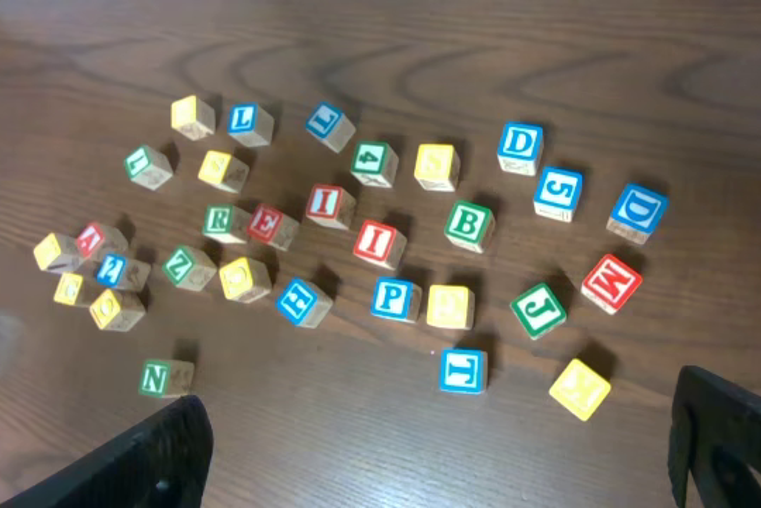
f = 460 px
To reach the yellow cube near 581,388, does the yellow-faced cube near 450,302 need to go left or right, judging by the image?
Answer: right
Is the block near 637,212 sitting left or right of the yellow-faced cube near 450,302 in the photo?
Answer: right
